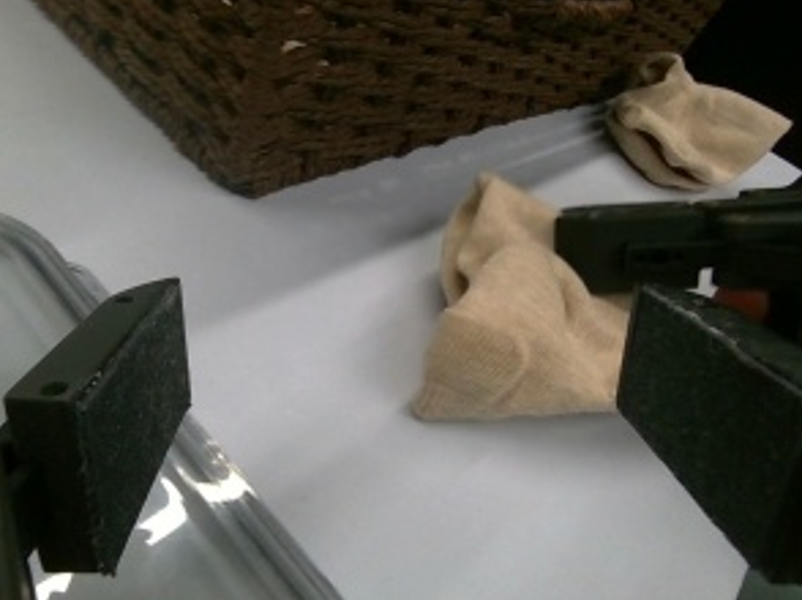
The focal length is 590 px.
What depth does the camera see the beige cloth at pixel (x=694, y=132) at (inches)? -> 12.2 inches
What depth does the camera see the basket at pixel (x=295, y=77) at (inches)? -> 7.0 inches
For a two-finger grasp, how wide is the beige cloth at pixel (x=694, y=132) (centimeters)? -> 7.6 centimeters
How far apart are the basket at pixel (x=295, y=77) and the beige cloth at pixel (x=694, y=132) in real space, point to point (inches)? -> 9.4 inches
